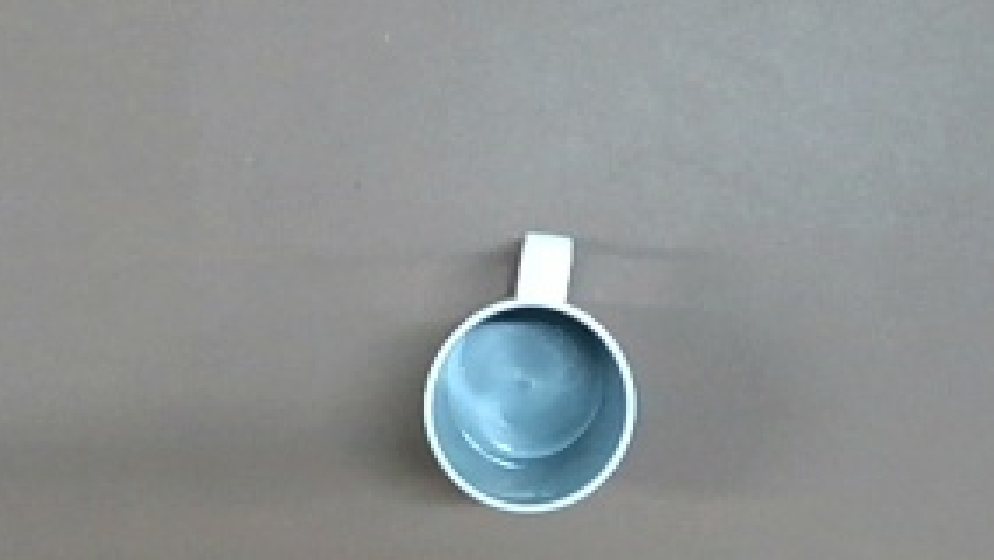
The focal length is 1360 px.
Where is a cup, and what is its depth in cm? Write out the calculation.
Position in the image: (530, 390)
Opposite edges: (485, 308), (574, 502)
Span in the image = sqrt((574 - 485)**2 + (502 - 308)**2) = 213 px
Physical span ~ 9.4 cm
Distance = focal length * physical span / span in the image = 1360 * 9.4 / 213 = 60.0 cm
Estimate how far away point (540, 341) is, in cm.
61.3
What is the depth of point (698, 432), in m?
0.62
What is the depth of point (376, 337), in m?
0.62
